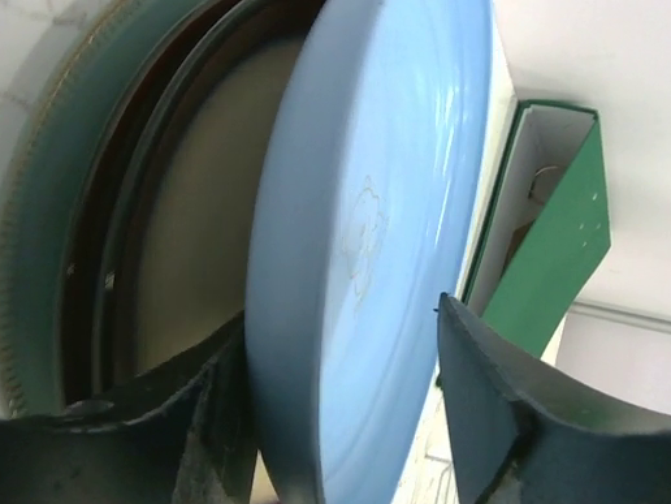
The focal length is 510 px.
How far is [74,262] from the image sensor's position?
0.108m

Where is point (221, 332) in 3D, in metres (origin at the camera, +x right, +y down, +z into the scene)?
(-0.025, 0.017, 0.112)

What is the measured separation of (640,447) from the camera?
4.4 centimetres

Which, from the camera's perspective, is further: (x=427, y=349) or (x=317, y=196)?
(x=427, y=349)

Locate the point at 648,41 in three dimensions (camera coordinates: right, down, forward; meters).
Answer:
(0.234, -0.158, 0.363)

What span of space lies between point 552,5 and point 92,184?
1.228 feet

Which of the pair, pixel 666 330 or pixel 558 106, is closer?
pixel 558 106

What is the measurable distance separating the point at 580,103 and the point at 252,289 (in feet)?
1.500

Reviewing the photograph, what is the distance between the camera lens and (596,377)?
99.5 cm

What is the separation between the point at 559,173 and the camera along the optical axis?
0.568m

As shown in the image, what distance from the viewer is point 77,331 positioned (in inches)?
4.28

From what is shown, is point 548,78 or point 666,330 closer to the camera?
point 548,78

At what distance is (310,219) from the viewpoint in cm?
9.1

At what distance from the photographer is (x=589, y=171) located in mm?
481

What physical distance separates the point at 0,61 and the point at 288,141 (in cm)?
8.6

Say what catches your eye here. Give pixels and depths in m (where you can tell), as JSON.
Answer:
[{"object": "dark red-brown plate", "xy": [164, 185], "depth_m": 0.122}, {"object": "grey-green plate", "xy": [46, 250], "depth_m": 0.139}, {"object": "blue plate", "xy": [379, 223]}]

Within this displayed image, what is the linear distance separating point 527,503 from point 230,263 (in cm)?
11.5

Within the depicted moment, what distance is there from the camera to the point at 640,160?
1.667 feet
